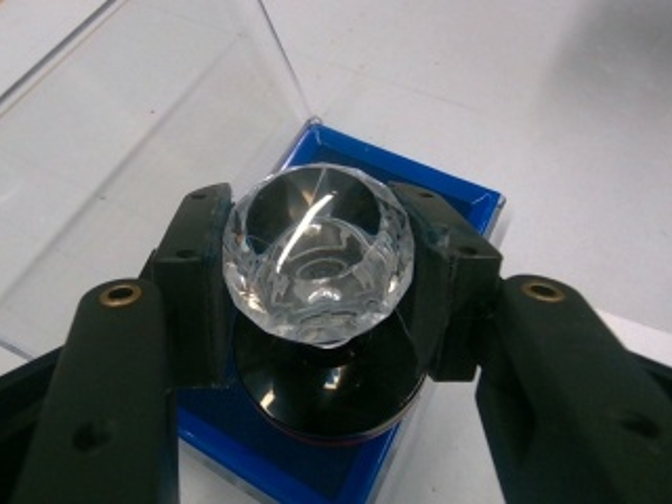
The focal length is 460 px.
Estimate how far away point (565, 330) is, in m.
0.07
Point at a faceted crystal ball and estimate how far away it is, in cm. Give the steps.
Position in the image: (318, 234)
Edge pixels: (224, 233), (409, 273)
Span in the image = sqrt((409 - 224)^2 + (273 - 233)^2) = 189 px
Physical span ≈ 4.0 cm
Distance from the camera = focal length * physical span / span in the image = 460 * 4.0 / 189 = 9.7 cm
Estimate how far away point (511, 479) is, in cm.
7.0
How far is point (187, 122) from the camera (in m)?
0.22
